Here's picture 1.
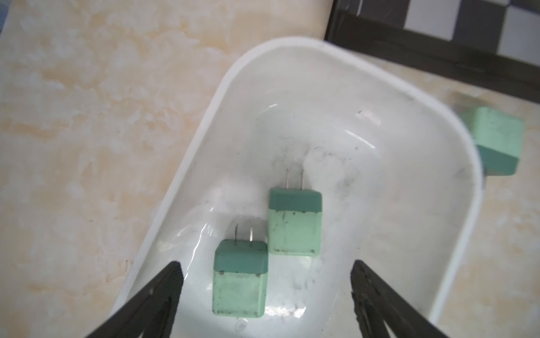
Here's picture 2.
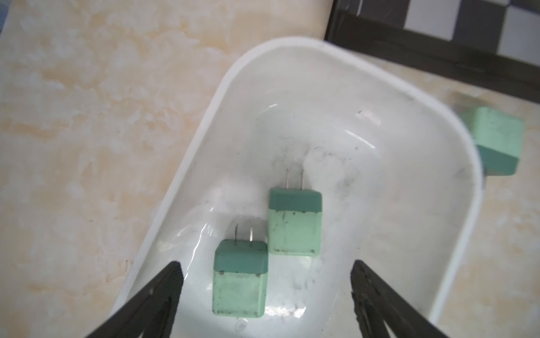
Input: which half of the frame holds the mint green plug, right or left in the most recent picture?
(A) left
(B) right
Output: B
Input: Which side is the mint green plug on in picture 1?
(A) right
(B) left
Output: A
